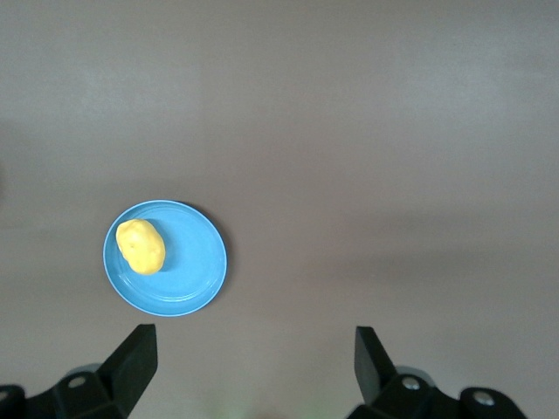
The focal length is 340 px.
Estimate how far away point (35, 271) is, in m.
0.567
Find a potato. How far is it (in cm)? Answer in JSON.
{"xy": [141, 245], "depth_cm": 50.6}
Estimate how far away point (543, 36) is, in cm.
49.8
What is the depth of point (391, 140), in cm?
52.8
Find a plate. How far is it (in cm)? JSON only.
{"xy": [188, 263], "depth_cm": 56.4}
